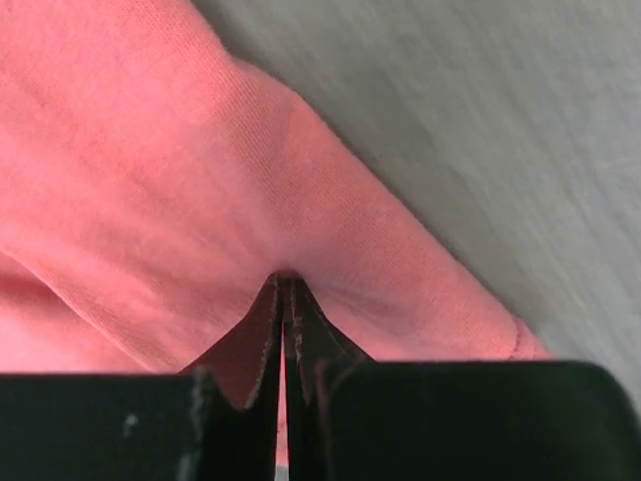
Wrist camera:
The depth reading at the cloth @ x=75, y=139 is 127 millimetres.
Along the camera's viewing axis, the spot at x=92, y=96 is 119 millimetres out.
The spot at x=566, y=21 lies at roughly 93 millimetres from the camera.
